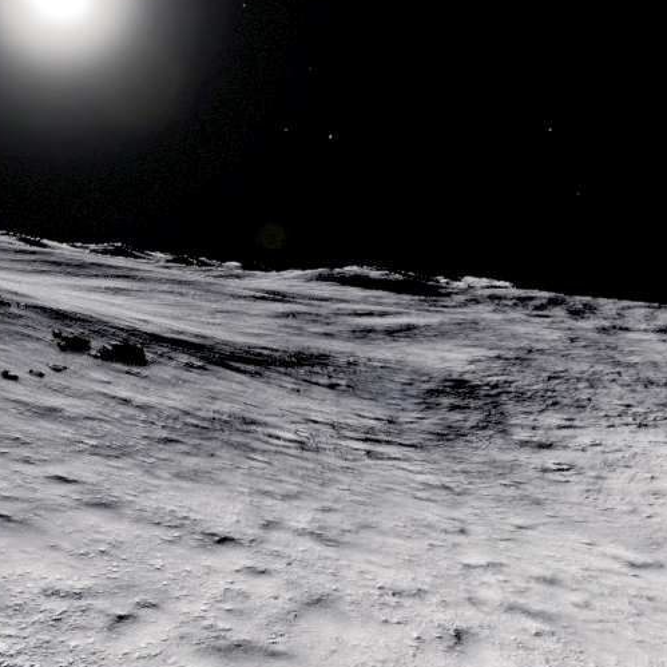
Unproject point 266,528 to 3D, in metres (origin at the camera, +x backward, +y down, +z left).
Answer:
(-9.10, 4.00, 1.39)

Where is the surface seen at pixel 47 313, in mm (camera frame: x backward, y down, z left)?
(-25371, -1186, 17142)

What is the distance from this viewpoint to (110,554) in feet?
21.0

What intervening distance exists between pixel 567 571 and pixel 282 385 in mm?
19744

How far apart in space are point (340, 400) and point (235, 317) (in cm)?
3288

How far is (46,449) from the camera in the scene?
9.42 meters

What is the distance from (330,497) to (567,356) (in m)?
57.3

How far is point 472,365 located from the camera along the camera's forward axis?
48424 mm

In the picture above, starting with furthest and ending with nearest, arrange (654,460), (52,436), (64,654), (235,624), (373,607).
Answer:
(654,460) → (52,436) → (373,607) → (235,624) → (64,654)

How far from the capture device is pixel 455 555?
10.2 meters

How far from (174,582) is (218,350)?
89.2ft

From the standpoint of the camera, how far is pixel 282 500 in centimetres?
1104

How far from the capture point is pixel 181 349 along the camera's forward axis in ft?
95.8

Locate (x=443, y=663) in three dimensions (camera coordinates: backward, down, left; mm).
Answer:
(-6013, 4357, -1442)

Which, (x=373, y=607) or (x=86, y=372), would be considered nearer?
(x=373, y=607)

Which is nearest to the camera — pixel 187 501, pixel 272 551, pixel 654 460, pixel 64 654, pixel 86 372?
pixel 64 654

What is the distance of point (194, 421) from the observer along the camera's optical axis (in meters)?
16.1

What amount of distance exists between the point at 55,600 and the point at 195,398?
1474 centimetres

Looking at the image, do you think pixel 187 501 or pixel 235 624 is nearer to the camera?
pixel 235 624

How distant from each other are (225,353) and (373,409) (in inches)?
477

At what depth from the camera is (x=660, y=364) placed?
191ft

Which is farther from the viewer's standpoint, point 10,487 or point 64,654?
point 10,487

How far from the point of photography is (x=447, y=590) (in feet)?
27.3
